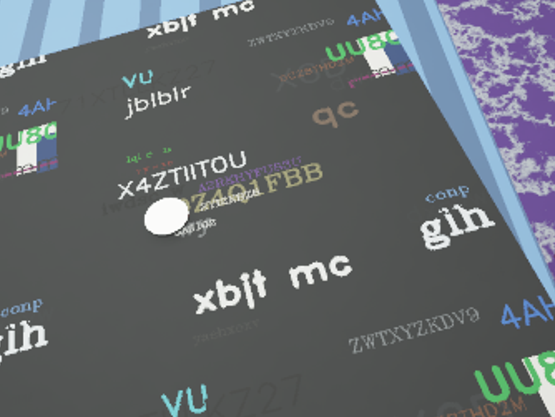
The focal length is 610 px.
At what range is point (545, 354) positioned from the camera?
234mm

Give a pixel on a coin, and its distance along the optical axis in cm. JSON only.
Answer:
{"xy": [166, 216], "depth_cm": 29.5}

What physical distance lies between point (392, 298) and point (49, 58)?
269 mm

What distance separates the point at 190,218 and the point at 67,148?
93mm

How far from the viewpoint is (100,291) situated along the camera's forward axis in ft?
0.906

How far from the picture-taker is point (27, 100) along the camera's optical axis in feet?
1.198

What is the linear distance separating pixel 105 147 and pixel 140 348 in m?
0.125

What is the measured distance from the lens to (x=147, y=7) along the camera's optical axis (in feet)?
1.337

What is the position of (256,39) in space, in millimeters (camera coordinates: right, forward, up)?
(-13, 370, 102)

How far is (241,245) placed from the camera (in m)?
0.282

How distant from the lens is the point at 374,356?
0.242 m

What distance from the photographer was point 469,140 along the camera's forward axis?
30.3 centimetres

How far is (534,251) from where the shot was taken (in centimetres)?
26.2

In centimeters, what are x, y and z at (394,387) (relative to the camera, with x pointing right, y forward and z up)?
(4.4, 23.3, -6.8)
